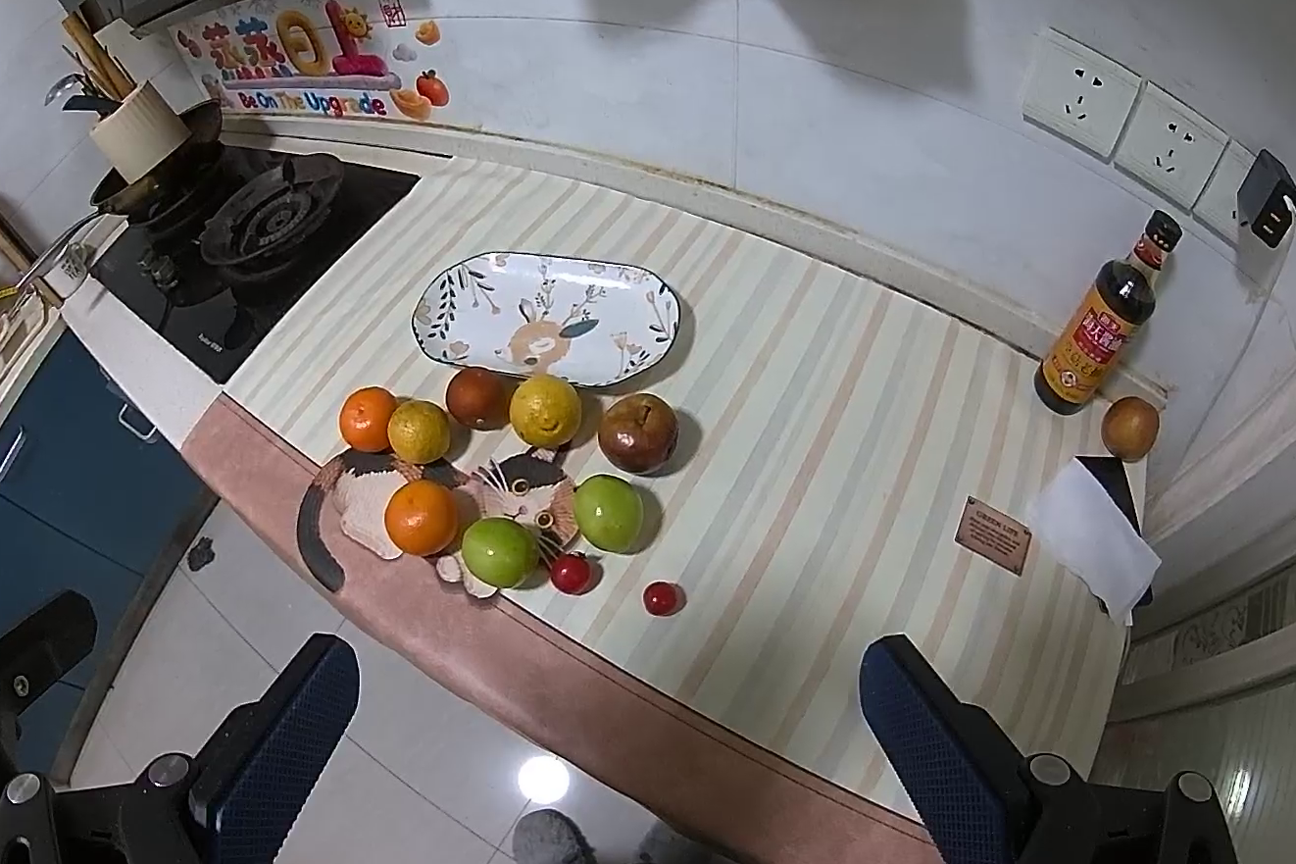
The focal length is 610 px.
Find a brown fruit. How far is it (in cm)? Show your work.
Position in the image: (637, 434)
Edges: (637, 393), (637, 473)
Size in pixels = 473 - 393 = 80 px
Actual size ~ 6.4 cm
Distance from the camera = focal length * actual size / size in pixels = 610 * 6.4 / 80 = 48.8 cm
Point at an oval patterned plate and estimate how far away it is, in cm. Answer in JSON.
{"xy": [576, 320], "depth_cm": 59.9}
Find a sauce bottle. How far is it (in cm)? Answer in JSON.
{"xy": [1067, 364], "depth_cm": 45.4}
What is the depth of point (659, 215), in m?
0.673
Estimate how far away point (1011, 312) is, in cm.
51.4
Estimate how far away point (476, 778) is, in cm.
111.2
